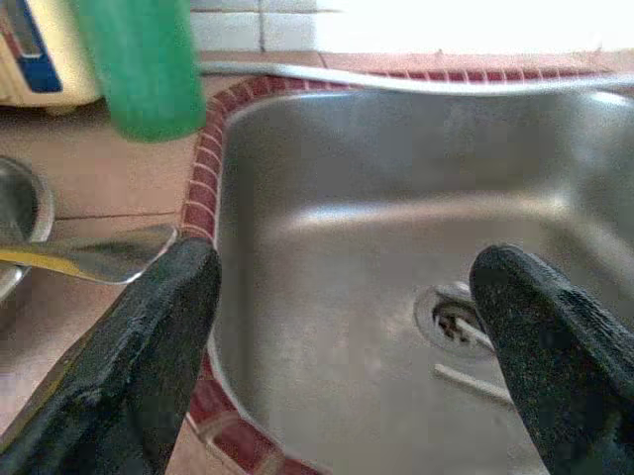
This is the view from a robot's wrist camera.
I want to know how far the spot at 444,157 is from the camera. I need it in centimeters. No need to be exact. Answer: 40
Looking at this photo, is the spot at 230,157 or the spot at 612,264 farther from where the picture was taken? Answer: spot at 612,264
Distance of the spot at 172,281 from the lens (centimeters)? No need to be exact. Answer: 8
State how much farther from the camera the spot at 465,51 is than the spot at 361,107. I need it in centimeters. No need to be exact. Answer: 7
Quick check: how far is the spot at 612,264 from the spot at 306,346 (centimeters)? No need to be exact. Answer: 31
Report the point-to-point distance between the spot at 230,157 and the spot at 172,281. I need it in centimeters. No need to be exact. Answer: 22
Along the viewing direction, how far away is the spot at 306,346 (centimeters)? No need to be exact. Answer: 32
